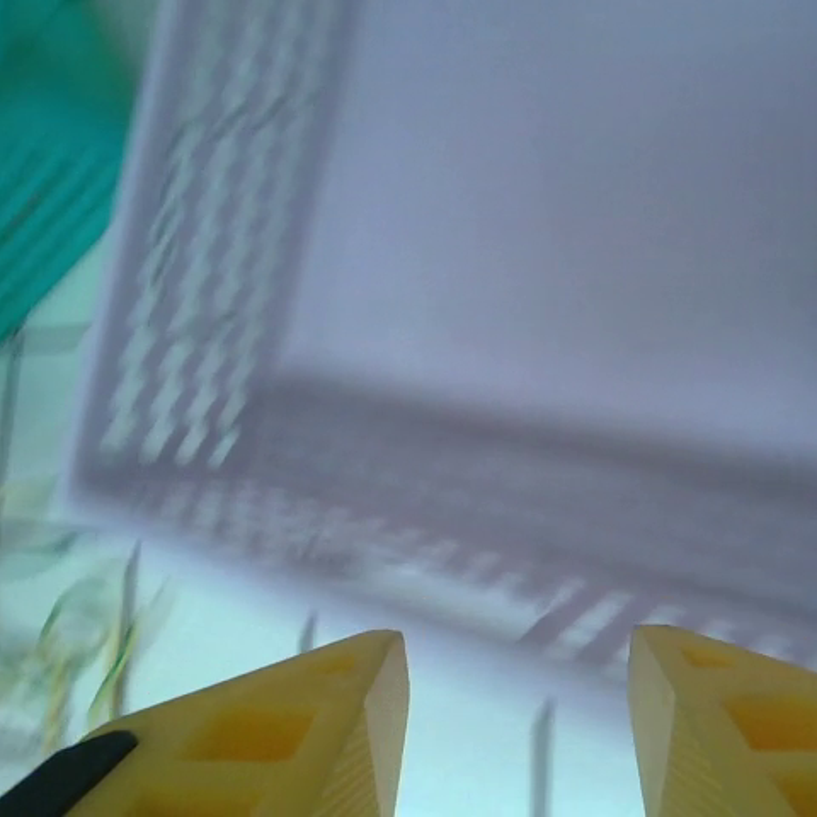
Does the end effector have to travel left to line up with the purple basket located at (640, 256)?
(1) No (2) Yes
1
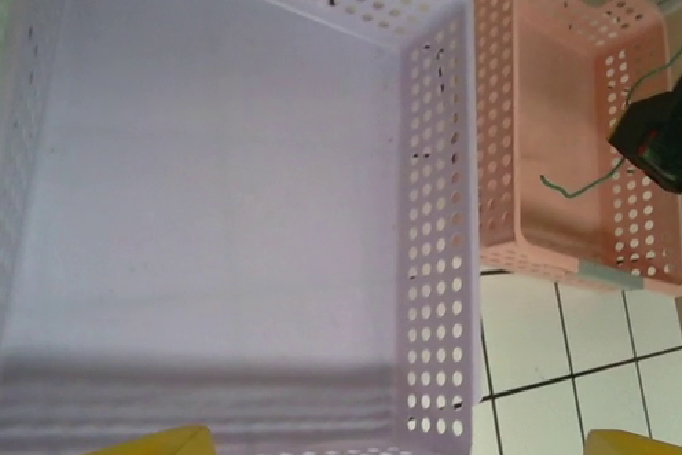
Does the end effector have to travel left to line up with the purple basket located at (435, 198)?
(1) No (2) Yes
1
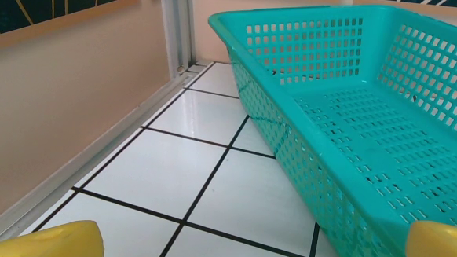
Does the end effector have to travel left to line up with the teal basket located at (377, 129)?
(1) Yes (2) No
2
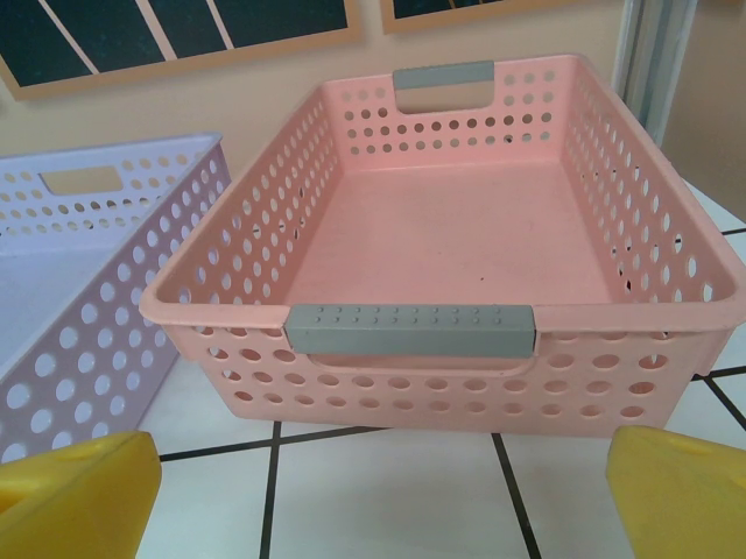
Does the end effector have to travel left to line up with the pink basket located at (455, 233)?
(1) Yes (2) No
2
